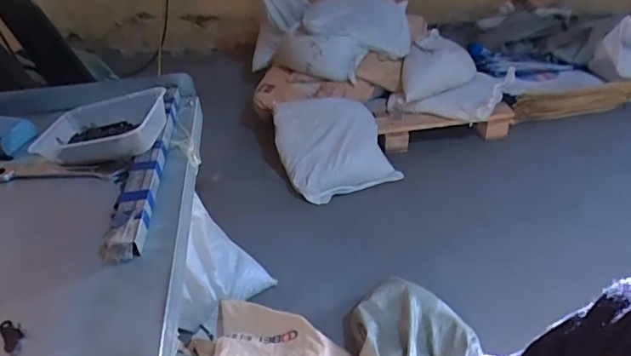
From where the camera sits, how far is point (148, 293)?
43.1 cm

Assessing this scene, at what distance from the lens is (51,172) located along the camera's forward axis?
1.916 ft

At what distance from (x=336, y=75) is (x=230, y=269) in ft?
3.378

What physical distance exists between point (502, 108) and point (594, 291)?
0.904m

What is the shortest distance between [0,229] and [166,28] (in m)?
2.449

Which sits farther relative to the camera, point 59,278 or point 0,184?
point 0,184

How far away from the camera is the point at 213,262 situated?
4.578 ft

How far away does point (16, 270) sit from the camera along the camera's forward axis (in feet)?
1.507

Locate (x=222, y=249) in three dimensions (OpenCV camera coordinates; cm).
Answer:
(-28.1, 21.4, 144.9)

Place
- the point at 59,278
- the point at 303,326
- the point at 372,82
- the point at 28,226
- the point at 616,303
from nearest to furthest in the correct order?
1. the point at 616,303
2. the point at 59,278
3. the point at 28,226
4. the point at 303,326
5. the point at 372,82

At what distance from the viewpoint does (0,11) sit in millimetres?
1687

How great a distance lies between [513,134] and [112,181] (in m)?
2.040

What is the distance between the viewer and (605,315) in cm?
24.2

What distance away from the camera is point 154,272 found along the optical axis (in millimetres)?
450

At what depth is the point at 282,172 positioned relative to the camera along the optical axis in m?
1.907

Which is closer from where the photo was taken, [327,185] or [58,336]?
[58,336]

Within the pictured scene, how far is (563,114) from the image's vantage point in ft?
8.118

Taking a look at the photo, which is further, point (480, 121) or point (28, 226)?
point (480, 121)

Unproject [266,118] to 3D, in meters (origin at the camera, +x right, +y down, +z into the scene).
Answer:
(-0.203, -0.245, 1.993)

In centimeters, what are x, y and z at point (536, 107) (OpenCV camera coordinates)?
(112.6, -35.8, 245.2)

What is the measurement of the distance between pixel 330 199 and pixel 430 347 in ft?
2.417

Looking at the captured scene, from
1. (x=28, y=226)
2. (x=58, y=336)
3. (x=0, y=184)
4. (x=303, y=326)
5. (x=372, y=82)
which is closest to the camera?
(x=58, y=336)

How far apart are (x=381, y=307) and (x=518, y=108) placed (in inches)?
59.58
